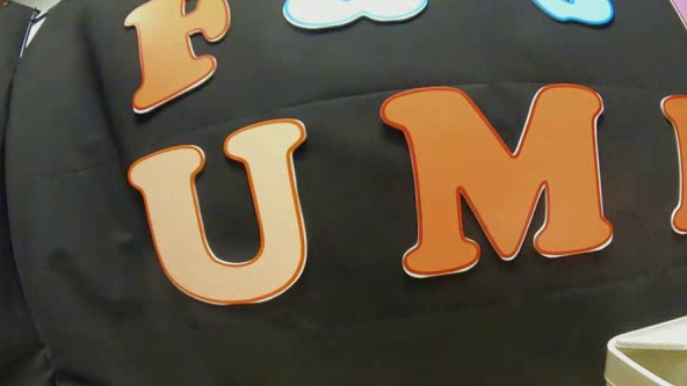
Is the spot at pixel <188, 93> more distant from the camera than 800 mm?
Nope.

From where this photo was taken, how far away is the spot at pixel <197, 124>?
582 mm.

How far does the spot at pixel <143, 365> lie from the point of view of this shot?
549 mm.

